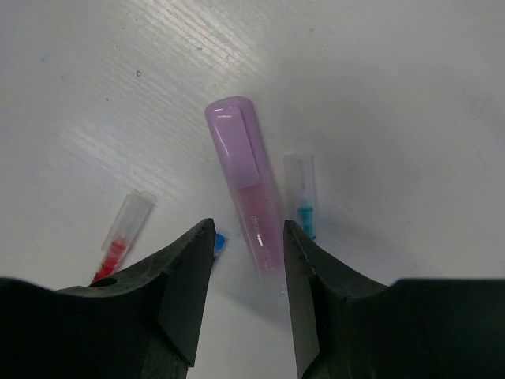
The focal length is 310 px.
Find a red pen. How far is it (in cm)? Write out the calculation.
Location: (137, 205)
Opposite edges: (110, 232), (132, 244)
Apparent span = √((132 − 110)² + (244 − 232)²) = 25 px
Actual span ≈ 1.5 cm
Depth = focal length × actual span ÷ apparent span = 310 × 1.5 ÷ 25 = 18.6 cm
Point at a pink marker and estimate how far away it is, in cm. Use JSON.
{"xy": [230, 116], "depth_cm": 14.8}
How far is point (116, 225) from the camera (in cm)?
18.5
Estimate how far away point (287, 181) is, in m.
0.174
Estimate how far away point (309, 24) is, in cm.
14.9
